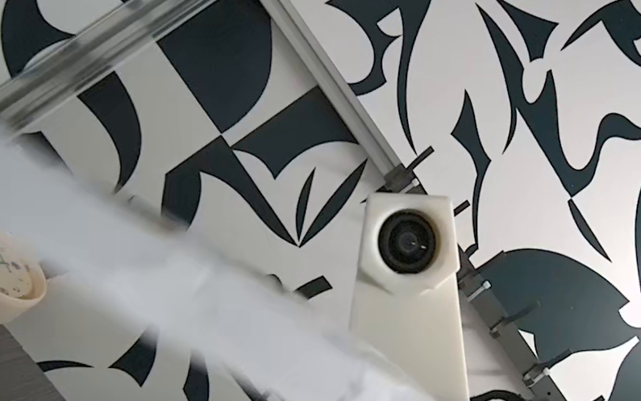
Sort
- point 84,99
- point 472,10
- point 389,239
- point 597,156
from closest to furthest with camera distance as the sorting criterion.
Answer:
point 389,239 < point 597,156 < point 472,10 < point 84,99

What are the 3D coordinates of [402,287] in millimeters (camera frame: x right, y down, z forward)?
(26, 26, 171)

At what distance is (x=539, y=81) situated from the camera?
0.73 m

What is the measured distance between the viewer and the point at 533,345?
686 millimetres

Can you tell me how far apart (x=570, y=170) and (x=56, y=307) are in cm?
68.0

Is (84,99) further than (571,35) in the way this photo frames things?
Yes

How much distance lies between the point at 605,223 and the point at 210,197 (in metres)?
0.53

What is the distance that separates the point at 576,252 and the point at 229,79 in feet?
1.66

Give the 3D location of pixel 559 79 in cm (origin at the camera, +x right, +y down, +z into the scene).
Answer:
(33.0, -16.3, 72.2)

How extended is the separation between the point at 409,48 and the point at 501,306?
349 mm

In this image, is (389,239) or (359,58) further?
(359,58)

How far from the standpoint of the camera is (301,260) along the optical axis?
0.75 meters

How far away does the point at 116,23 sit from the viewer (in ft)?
2.62

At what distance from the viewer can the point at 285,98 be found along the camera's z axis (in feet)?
2.55

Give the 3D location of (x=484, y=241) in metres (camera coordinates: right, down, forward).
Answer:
(0.221, 0.049, 0.714)

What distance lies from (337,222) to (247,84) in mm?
200

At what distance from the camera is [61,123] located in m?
0.81

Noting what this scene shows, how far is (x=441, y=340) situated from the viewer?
17.1 cm

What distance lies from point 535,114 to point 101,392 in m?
0.66

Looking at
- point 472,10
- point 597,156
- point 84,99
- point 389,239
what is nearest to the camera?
point 389,239

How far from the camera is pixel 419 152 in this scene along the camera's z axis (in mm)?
740

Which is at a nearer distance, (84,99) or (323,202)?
(323,202)

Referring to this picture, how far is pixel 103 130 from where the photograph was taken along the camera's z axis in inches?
31.74
